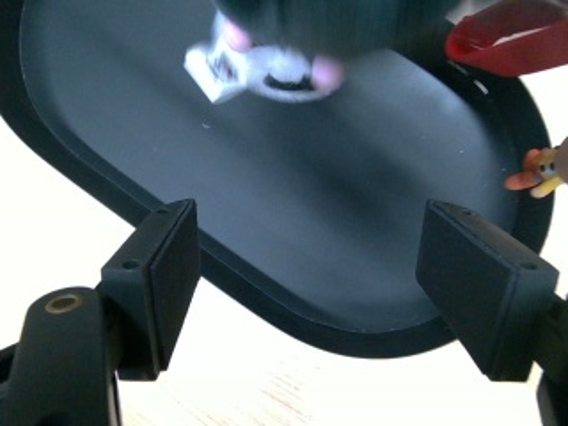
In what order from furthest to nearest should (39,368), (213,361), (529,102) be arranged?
1. (213,361)
2. (529,102)
3. (39,368)

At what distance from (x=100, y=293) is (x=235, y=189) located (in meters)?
0.14

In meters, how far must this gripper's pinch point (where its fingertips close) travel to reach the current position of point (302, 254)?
0.09

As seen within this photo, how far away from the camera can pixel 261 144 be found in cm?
20.3

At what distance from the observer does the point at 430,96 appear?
19.3 centimetres

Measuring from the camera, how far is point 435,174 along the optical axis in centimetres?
19.5

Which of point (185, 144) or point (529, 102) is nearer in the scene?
point (529, 102)

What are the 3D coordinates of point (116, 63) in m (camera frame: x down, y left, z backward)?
(-0.083, 0.092, -0.210)

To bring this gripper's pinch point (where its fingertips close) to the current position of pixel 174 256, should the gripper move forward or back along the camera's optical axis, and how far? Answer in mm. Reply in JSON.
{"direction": "back", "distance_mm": 29}

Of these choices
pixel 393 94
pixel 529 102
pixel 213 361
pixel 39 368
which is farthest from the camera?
pixel 213 361

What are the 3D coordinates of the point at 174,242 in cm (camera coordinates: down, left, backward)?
(0.6, 2.4, -8.4)

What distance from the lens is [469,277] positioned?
0.269 ft

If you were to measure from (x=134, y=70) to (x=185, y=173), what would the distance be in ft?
0.21

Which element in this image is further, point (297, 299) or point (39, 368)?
point (297, 299)

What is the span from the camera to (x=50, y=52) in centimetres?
21.4

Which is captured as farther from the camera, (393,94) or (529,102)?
(393,94)

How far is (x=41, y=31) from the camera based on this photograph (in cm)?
21.3

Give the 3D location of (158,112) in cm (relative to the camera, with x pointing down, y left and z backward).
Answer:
(-5.5, 6.8, -20.9)

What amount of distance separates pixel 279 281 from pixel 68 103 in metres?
0.15

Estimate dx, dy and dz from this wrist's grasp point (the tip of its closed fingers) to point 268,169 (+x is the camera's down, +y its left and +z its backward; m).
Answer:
(-0.029, 0.015, -0.091)

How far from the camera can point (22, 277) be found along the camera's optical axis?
226 mm

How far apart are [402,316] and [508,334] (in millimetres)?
132

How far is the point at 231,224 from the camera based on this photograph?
0.682 feet

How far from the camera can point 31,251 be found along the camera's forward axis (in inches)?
8.84

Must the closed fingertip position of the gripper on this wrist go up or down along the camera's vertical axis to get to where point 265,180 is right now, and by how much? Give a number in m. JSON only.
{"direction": "up", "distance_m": 0.024}

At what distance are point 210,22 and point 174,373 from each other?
0.638 feet

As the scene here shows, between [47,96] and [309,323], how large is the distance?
0.19m
